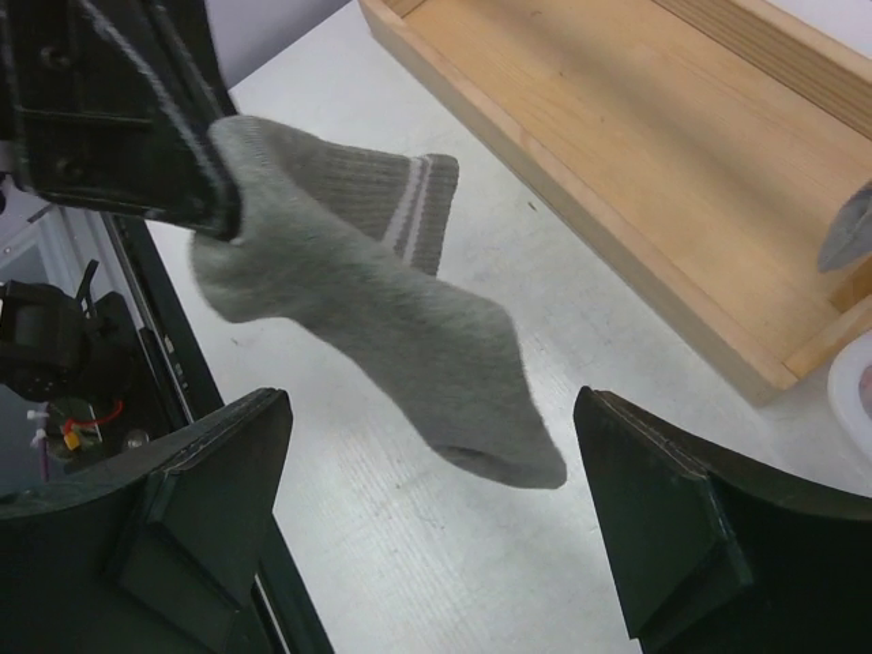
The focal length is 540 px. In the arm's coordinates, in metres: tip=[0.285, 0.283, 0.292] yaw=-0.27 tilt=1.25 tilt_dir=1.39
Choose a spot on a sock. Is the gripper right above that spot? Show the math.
Sock: at (438, 346)
Where the gripper would land: (434, 403)
Offset right in the image ≈ 0.006 m
Offset up in the image ≈ 0.011 m
Image right, in the arm's axes = (cos(yaw), sin(yaw)) = (cos(-0.27), sin(-0.27)) = (0.964, -0.267)
Image up, in the arm's axes = (-sin(yaw), cos(yaw)) = (0.267, 0.964)
Move = offset right * image right + offset up * image up = 0.006 * (0.964, -0.267) + 0.011 * (0.267, 0.964) = (0.009, 0.009) m
Goal = tip + move = (0.285, 0.283) + (0.009, 0.009) = (0.294, 0.292) m
Distance to move = sqrt(0.009^2 + 0.009^2) = 0.013 m
Lined up (within 0.02 m)? 0.013 < 0.02, so yes
